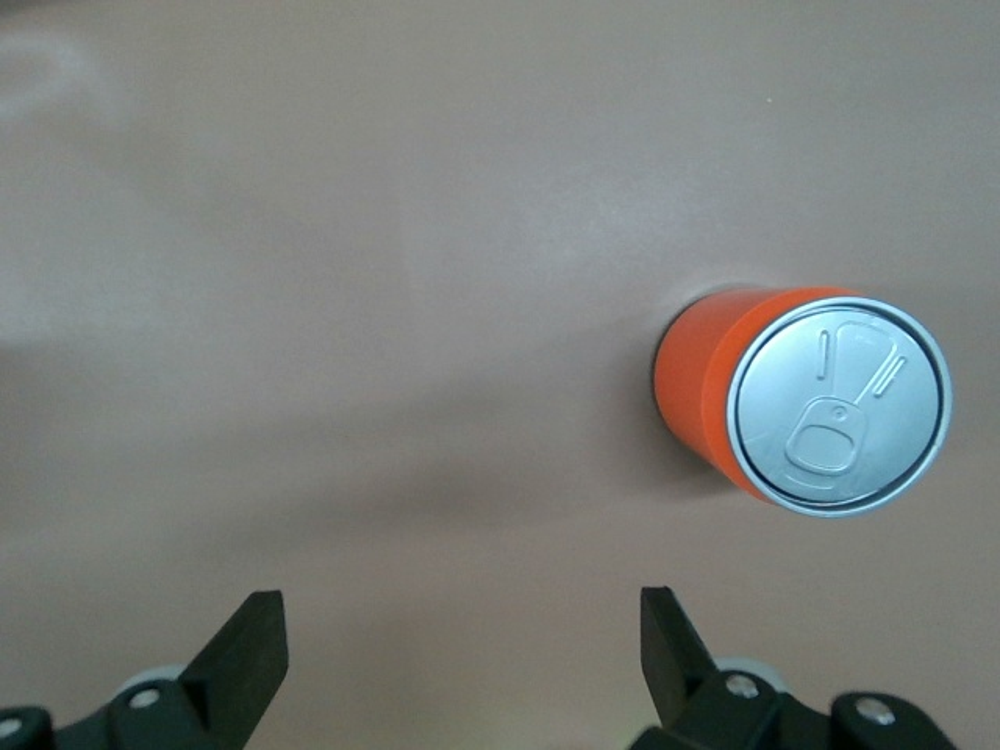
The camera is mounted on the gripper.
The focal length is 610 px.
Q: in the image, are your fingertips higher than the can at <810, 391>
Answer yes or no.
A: no
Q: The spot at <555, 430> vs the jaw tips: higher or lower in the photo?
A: higher
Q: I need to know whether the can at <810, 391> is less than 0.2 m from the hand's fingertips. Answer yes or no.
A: no
